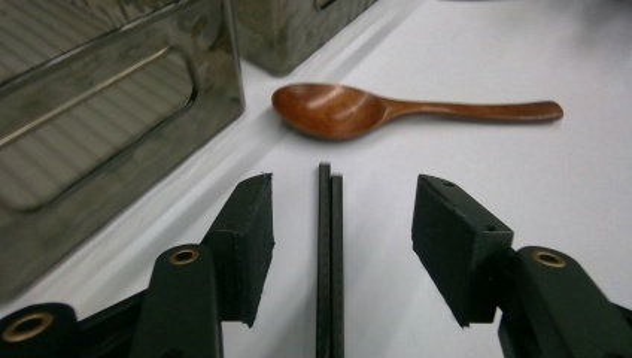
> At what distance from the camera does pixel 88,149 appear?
Approx. 175 millimetres.
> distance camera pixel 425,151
Approx. 192 millimetres.
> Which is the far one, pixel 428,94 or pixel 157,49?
Pixel 428,94.
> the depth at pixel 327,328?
Approx. 135 millimetres.
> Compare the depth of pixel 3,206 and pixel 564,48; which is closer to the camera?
Pixel 3,206.
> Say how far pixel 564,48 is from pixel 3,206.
Approx. 357 millimetres.
